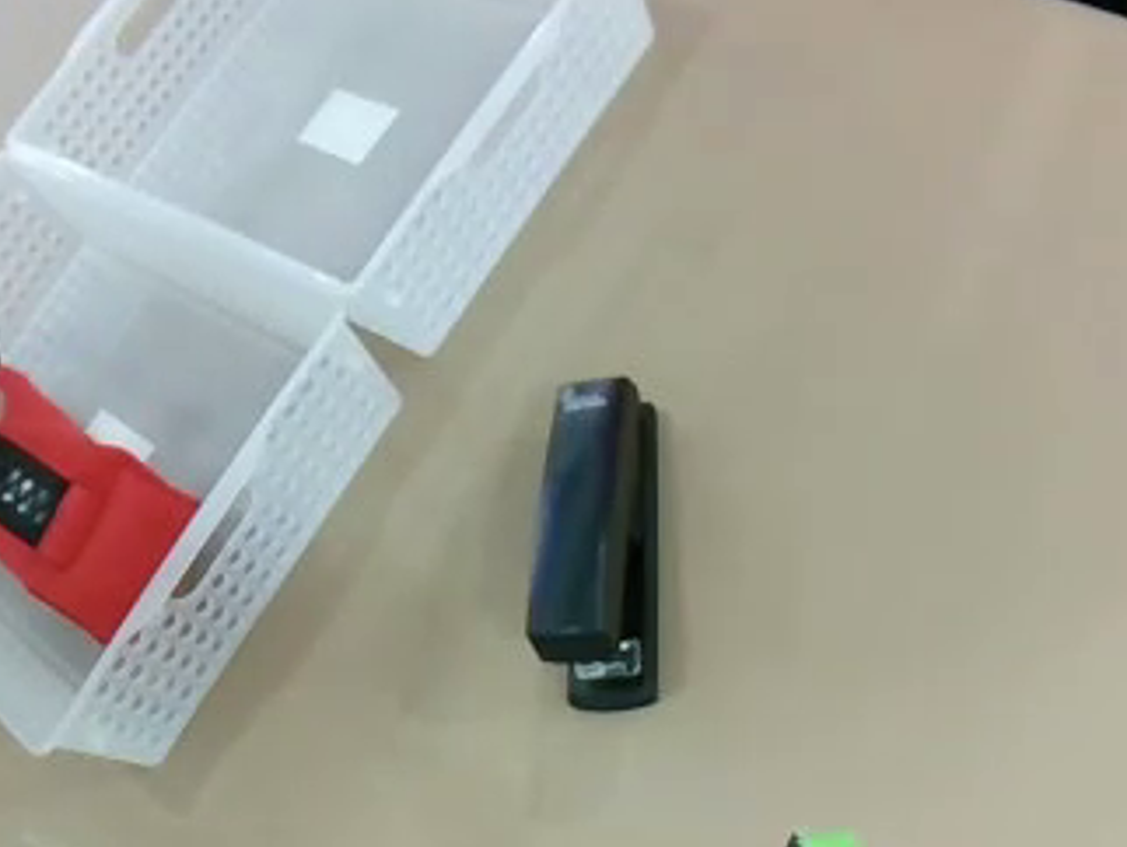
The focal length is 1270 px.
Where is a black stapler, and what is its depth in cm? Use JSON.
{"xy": [596, 586], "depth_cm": 41.2}
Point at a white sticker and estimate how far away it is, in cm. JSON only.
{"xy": [344, 124], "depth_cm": 63.5}
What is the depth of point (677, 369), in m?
0.493
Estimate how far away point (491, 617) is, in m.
0.488
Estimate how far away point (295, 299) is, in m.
0.525
